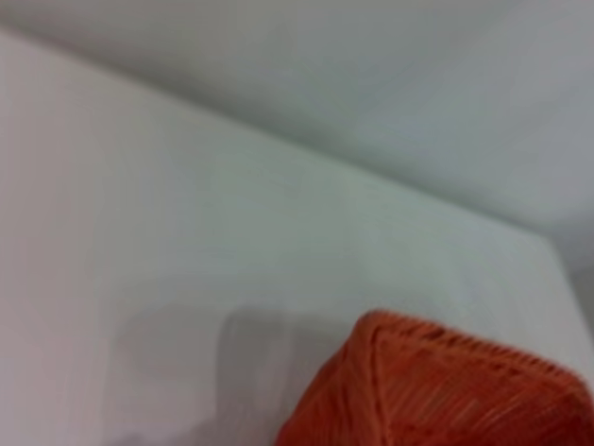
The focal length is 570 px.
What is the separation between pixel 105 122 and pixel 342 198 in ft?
0.684

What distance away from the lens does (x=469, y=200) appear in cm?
65.4

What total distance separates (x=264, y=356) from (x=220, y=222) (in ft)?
0.306

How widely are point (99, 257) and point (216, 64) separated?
0.184 metres

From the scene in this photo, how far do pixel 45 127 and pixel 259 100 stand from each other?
7.12 inches

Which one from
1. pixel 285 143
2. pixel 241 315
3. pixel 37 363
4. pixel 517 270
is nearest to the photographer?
pixel 37 363

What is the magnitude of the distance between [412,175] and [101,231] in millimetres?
357

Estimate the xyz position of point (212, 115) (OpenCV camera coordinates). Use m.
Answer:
(-0.065, -0.082, 0.437)

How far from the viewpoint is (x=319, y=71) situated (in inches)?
17.58

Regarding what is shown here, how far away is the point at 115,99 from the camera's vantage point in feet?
1.257

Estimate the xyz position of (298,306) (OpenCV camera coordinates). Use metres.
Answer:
(0.001, 0.057, 0.393)

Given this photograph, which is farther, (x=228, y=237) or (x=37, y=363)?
(x=228, y=237)

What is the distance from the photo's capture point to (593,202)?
2.311ft

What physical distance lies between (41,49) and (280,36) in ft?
0.516

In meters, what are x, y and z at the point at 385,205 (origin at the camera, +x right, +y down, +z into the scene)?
(0.082, -0.016, 0.534)

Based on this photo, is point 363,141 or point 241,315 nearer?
point 241,315

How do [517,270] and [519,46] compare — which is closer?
[519,46]

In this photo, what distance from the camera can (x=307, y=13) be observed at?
39.4cm

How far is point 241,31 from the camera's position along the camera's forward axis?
40.2cm

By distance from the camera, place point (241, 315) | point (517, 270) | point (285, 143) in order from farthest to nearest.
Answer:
point (517, 270)
point (285, 143)
point (241, 315)

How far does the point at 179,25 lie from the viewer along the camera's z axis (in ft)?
1.282

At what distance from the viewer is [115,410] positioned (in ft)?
0.912

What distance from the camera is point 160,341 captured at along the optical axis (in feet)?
1.022
